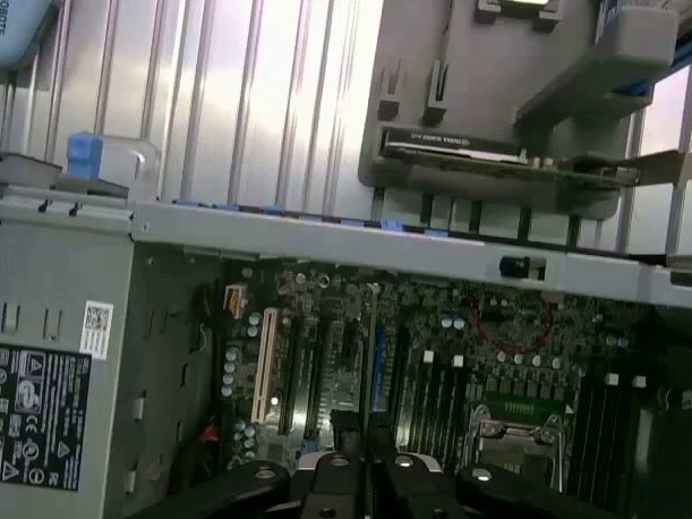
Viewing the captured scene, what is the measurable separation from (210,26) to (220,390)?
0.294 metres

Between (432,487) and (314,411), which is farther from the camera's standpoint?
(314,411)

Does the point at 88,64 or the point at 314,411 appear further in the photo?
the point at 88,64

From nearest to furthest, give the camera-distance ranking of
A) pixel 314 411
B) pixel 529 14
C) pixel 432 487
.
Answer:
pixel 432 487
pixel 314 411
pixel 529 14

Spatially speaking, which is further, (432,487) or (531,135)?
(531,135)

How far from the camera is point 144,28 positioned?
36.4 cm

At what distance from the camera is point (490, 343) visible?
1.127 feet

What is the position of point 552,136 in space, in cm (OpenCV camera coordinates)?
(16.3, -9.7, 35.2)

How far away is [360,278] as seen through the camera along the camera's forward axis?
1.126ft

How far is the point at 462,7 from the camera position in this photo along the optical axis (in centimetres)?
36.3

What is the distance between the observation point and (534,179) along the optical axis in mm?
348

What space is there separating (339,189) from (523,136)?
0.152m

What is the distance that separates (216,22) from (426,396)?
0.345 m

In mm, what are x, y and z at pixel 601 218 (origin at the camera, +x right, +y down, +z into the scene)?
(205, -33, 357)

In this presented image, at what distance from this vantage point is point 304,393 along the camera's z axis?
0.340m

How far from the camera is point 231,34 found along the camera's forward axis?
36.4 centimetres

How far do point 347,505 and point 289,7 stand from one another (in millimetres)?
380

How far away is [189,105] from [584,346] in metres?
0.368

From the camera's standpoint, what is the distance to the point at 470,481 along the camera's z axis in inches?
3.88

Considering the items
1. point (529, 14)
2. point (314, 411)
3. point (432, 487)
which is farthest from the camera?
point (529, 14)

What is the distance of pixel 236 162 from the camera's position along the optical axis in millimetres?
364

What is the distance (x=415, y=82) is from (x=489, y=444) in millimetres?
288

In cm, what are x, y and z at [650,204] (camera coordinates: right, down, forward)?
(24.6, -4.4, 36.0)
